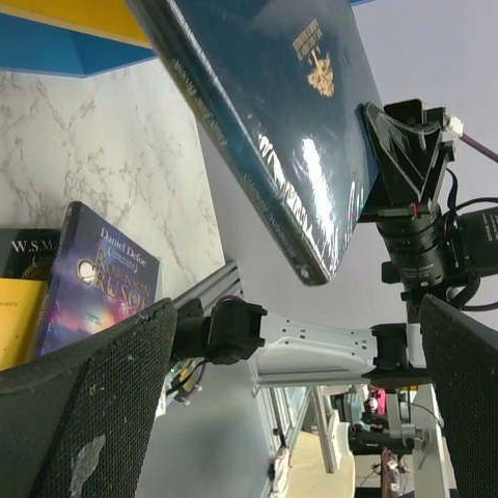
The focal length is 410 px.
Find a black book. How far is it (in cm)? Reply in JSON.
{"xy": [10, 253], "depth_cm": 37.5}
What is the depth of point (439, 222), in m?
0.36
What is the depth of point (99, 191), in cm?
52.3
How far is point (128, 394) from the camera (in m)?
0.11
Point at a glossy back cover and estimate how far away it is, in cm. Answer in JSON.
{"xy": [271, 73], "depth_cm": 18.7}
